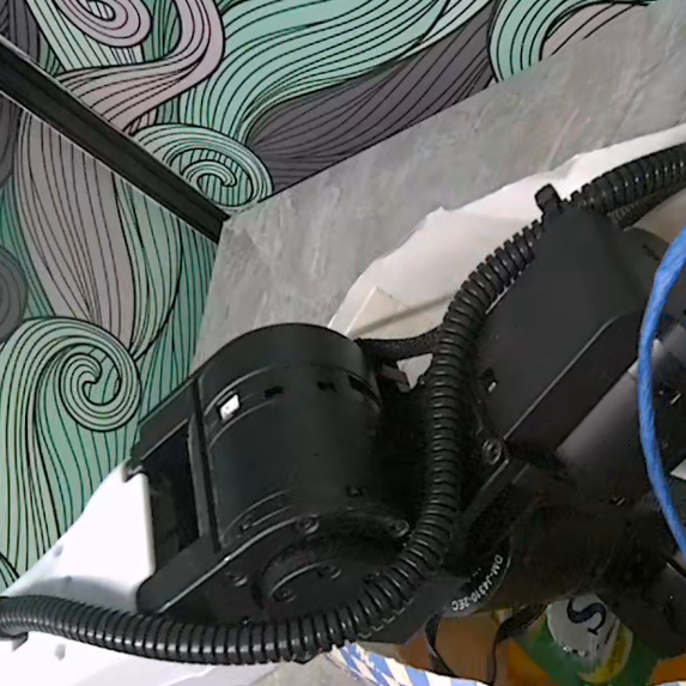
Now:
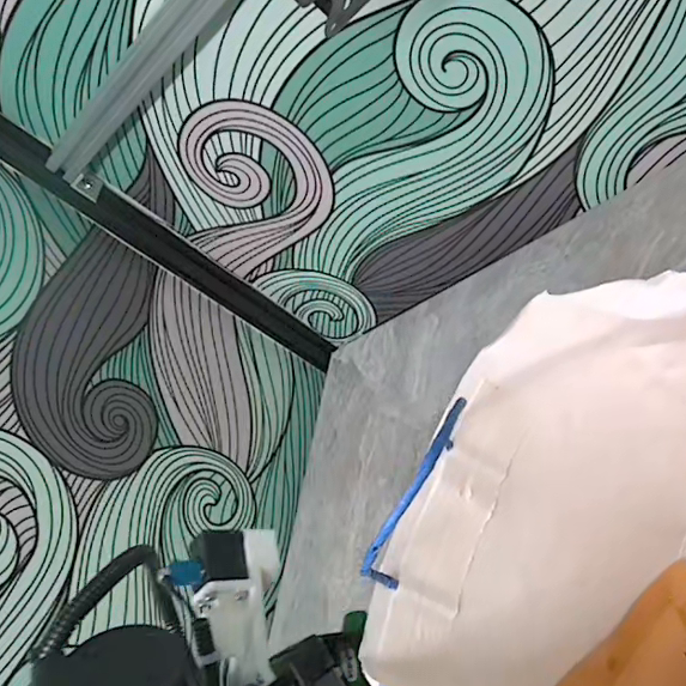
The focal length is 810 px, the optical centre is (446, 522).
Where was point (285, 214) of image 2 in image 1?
[168, 59]
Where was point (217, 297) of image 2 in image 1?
[92, 149]
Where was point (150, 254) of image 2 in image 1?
[11, 93]
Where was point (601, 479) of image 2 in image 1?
hidden
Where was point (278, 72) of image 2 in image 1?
out of view
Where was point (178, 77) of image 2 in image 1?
out of view
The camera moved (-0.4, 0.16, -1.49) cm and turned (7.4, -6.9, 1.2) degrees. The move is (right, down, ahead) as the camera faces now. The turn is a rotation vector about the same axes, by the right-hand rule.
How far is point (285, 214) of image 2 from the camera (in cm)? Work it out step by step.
Same point in image 1: (168, 59)
Lens distortion: small, but non-square pixels can throw off triangulation
Estimated depth: about 96.3 cm
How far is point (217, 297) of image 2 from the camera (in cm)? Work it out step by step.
Same point in image 1: (92, 149)
Lens distortion: small, but non-square pixels can throw off triangulation
Estimated depth: about 107.1 cm
